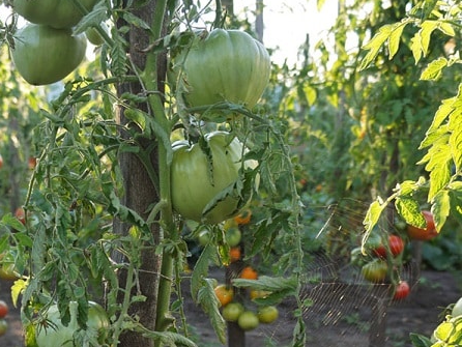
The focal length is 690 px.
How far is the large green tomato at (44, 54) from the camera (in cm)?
99.8
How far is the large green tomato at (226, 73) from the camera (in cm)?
85.7
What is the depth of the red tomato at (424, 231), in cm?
305.3
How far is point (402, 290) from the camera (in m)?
3.201
